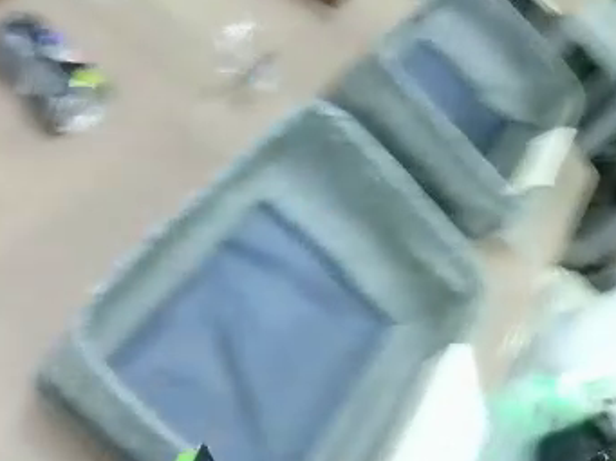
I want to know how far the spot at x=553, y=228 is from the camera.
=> 75.5 cm
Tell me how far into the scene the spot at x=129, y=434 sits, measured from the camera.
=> 34.8 cm
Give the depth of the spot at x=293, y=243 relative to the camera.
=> 55.9 cm
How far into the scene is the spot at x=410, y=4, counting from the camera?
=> 86.3 cm
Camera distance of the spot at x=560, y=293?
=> 90.5 cm
